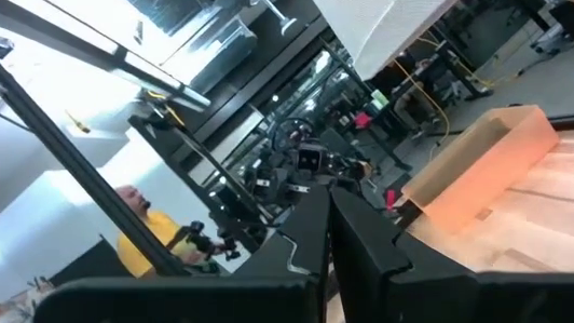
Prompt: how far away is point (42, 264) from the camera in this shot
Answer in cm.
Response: 306.1 centimetres

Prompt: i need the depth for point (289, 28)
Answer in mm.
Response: 4626 millimetres

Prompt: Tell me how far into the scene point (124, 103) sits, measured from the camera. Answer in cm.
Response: 379.6 centimetres

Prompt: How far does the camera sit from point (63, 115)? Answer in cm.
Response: 312.2 centimetres

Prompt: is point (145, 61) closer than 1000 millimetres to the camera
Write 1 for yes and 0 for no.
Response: 0

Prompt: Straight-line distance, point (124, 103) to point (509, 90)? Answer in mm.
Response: 4181 millimetres

